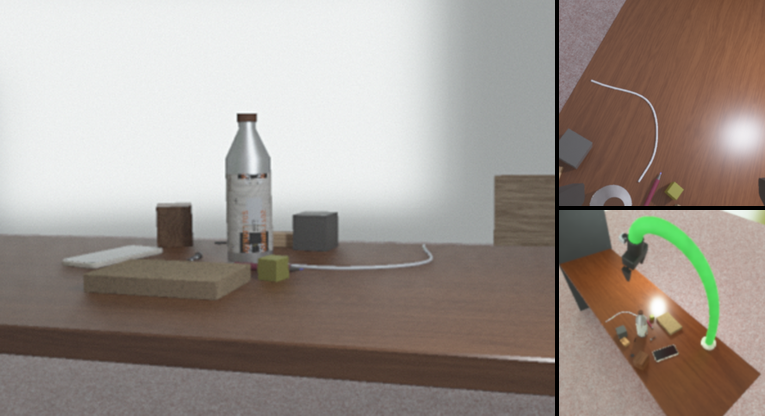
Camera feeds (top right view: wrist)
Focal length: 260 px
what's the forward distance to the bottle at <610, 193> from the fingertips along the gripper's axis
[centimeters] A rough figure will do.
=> 25 centimeters
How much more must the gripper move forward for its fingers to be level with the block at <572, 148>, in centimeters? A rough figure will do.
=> 36 centimeters
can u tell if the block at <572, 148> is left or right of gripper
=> left
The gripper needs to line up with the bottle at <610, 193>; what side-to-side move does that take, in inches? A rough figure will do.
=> 4 inches left
